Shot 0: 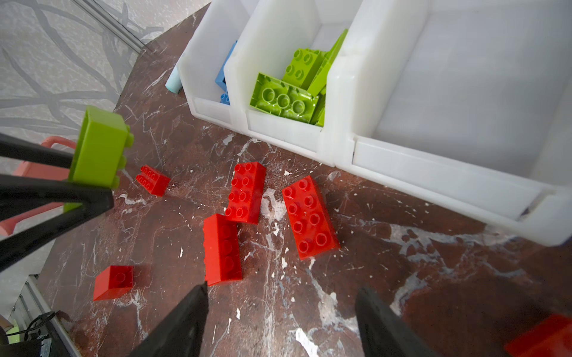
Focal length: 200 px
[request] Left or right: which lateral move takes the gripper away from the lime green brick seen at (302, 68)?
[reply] Left.
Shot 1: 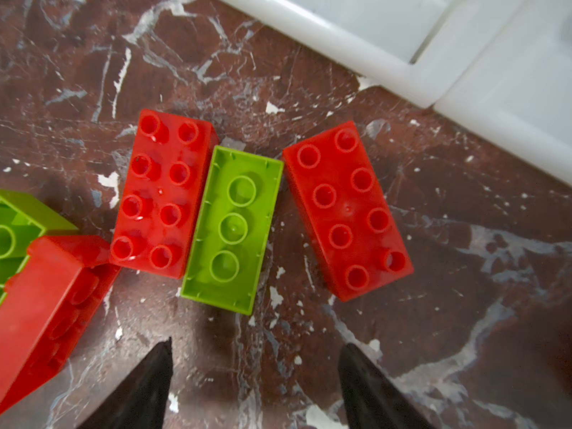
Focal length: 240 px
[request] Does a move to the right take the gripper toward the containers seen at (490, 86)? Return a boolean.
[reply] True
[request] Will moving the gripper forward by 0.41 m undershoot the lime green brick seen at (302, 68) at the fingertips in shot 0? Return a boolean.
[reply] False
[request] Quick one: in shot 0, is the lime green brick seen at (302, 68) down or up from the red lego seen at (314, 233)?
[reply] Up.
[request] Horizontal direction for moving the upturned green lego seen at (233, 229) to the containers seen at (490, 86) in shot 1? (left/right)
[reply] Right.
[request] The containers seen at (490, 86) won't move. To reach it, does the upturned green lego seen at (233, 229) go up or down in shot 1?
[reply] Up.
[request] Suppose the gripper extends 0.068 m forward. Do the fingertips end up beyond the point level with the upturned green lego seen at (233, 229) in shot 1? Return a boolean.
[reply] True
